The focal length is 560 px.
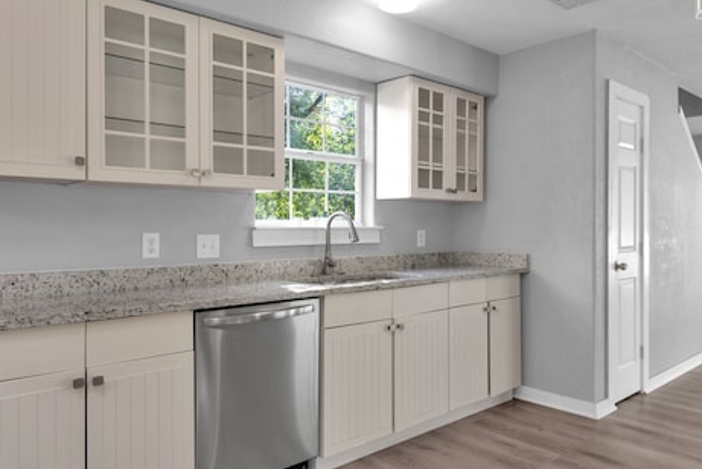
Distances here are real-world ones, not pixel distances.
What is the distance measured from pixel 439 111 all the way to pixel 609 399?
2186mm

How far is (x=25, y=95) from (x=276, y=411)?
159 cm

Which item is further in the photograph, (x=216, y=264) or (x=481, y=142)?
(x=481, y=142)

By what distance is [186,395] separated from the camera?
2204 millimetres

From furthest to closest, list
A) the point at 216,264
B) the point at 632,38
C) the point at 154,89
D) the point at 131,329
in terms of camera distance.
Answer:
the point at 632,38 → the point at 216,264 → the point at 154,89 → the point at 131,329

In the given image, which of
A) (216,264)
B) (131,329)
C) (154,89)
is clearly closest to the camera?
(131,329)

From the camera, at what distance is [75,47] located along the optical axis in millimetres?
2232

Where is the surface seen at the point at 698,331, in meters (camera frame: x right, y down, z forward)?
(2.99, 0.83, 4.58)

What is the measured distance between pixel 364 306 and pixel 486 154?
1785 millimetres

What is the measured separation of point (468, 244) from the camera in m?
4.14

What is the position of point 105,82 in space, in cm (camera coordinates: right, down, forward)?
(-98, -61, 233)

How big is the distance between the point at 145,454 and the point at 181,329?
0.47 meters

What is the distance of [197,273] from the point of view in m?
2.82

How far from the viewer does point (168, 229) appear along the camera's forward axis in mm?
2760

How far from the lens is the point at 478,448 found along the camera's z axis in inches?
116

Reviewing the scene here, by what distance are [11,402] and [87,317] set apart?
330 millimetres

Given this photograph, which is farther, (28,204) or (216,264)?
(216,264)

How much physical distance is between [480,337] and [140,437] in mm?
2108

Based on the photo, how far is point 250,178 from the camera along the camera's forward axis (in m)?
2.73

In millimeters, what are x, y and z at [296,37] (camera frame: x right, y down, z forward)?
(-272, -997, 2875)

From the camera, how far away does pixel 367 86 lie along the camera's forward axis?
3740 mm

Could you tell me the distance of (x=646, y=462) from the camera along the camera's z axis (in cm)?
271
